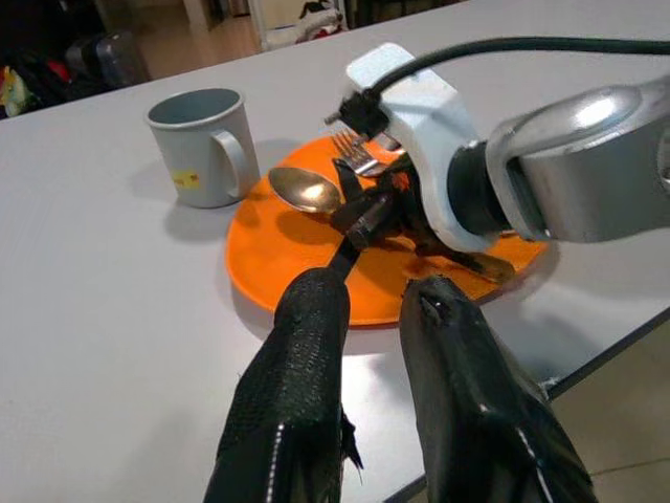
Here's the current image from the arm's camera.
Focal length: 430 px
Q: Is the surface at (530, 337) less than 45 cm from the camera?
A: yep
